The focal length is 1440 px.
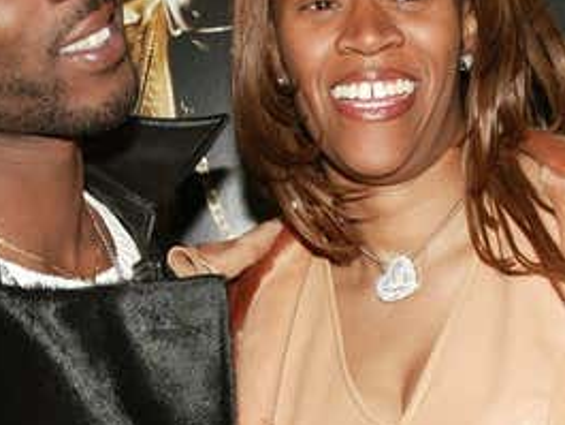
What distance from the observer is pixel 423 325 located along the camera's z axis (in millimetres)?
1866

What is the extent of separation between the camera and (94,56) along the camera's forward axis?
1900 mm

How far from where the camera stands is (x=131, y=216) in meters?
2.18

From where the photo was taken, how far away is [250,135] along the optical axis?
205cm

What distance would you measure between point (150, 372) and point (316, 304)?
0.26m

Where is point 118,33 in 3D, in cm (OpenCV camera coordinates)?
(-22, -24, 194)

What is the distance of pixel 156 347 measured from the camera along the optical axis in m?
1.89

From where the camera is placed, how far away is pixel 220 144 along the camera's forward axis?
101 inches

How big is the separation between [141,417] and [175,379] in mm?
71

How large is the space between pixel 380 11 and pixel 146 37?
795 mm

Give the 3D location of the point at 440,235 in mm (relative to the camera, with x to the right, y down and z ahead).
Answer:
(208, 31, 1909)

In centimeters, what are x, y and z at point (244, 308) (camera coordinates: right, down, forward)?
(-5, 14, 204)

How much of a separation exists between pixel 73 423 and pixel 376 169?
495 millimetres

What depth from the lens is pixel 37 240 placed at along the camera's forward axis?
1991 millimetres

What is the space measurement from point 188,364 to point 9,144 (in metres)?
0.38

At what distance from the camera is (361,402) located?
1848 mm

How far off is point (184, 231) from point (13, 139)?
2.13 feet

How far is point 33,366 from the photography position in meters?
1.80
